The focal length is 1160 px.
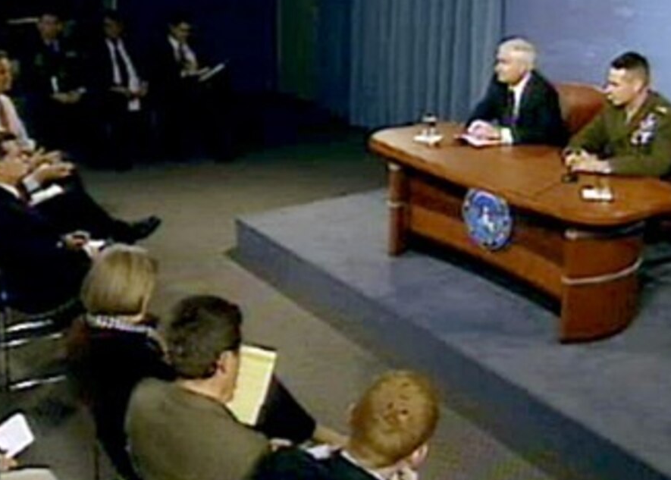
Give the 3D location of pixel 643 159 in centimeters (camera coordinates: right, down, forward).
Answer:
(128, -33, 484)

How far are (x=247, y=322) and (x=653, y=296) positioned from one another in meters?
1.77

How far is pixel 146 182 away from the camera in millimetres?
7453

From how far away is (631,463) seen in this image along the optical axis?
3656 mm

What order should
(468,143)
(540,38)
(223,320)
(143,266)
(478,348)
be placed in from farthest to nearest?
(540,38) > (468,143) > (478,348) > (143,266) > (223,320)

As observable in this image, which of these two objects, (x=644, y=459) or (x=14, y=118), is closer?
(x=644, y=459)

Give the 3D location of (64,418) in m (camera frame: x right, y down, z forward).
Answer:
(-1.01, 0.67, 4.34)

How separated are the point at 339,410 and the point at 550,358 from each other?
0.81m

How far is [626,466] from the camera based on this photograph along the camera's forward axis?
3.68m

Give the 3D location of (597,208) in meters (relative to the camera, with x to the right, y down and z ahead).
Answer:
(0.96, -0.12, 4.28)

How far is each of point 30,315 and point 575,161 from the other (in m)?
2.29

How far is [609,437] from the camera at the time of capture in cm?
376

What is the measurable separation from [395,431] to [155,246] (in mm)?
3941

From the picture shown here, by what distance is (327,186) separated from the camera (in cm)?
728

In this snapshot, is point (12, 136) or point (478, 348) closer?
point (478, 348)

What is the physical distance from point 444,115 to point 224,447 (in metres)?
5.64

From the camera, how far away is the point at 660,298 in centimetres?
489

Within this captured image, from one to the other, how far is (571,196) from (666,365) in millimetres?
720

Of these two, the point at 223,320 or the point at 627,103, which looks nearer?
the point at 223,320

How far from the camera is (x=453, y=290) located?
506 cm

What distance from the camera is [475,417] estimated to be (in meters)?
4.29

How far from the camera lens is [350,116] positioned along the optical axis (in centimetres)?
900

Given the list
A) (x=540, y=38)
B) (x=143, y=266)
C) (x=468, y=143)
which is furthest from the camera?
(x=540, y=38)
